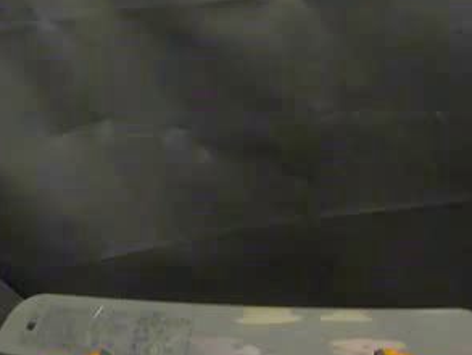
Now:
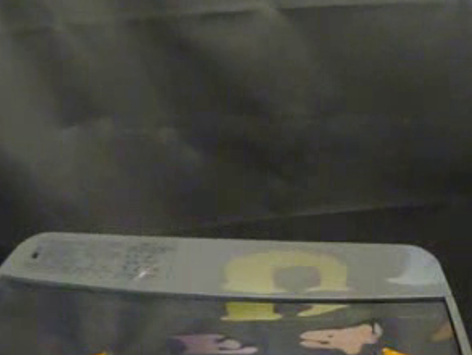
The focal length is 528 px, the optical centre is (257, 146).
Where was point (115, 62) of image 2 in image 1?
[112, 60]
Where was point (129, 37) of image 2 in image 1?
[127, 32]
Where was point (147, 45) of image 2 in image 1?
[148, 40]
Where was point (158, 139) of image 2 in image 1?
[166, 143]
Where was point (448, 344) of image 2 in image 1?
out of view
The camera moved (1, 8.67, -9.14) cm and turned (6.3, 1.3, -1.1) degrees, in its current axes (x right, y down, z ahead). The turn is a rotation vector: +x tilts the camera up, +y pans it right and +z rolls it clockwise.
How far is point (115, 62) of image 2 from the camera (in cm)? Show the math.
Same point in image 1: (112, 60)
Lens distortion: too large to triangulate
Estimated depth ≈ 76.8 cm
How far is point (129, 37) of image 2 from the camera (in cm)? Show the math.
Same point in image 1: (127, 32)
Lens distortion: too large to triangulate
Estimated depth ≈ 76.2 cm
